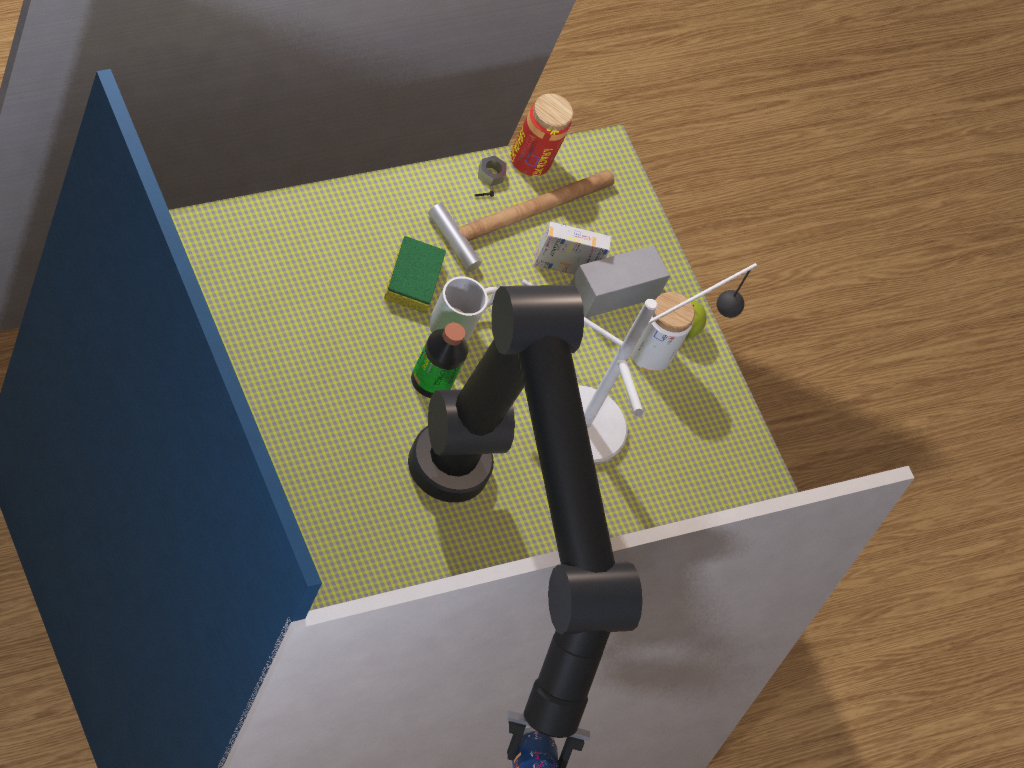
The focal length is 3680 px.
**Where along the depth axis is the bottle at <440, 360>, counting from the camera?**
17.2 feet.

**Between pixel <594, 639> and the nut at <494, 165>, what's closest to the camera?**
Pixel <594, 639>.

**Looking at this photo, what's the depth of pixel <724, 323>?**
20.9 feet.

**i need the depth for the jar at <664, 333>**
17.6 feet.

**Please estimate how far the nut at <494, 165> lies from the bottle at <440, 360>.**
1.4 feet.

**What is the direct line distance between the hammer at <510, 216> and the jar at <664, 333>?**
1.0 feet.

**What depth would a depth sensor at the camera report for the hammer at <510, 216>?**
18.0 feet.

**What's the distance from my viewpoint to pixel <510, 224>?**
18.0 feet.

